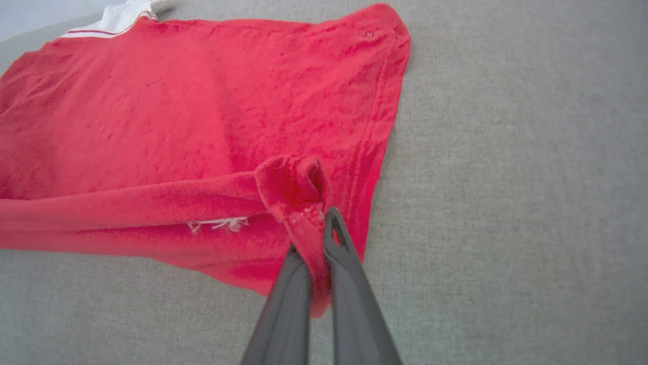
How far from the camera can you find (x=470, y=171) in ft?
0.517

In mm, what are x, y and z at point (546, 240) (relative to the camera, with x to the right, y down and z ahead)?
(129, 33, 138)

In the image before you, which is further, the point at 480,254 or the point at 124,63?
the point at 124,63

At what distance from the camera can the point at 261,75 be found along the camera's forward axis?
0.213 metres

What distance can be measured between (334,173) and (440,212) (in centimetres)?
7.0

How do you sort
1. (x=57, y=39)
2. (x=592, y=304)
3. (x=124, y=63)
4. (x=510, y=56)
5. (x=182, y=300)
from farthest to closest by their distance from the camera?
(x=57, y=39), (x=124, y=63), (x=510, y=56), (x=182, y=300), (x=592, y=304)

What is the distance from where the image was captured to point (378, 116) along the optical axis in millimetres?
179

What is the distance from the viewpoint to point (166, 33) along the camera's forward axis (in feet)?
0.856

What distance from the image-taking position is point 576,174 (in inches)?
5.81

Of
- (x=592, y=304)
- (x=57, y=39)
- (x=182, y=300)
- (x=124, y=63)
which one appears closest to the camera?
(x=592, y=304)

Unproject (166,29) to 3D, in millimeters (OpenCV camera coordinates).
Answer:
(-167, -165, 264)

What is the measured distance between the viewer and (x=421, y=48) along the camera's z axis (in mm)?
202

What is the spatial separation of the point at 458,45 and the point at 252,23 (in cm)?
18.8

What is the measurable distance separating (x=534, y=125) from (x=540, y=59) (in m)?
0.065

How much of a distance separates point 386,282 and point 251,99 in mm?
167

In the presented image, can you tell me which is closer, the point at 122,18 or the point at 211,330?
the point at 211,330

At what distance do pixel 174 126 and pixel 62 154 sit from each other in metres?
0.117

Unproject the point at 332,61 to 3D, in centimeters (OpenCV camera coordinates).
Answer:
(0.9, -10.0, 20.5)

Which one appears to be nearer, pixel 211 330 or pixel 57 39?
pixel 211 330

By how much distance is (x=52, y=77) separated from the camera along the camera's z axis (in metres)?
0.264

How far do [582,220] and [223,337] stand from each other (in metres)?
0.225

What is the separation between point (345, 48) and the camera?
0.672 ft

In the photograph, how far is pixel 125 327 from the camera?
165mm
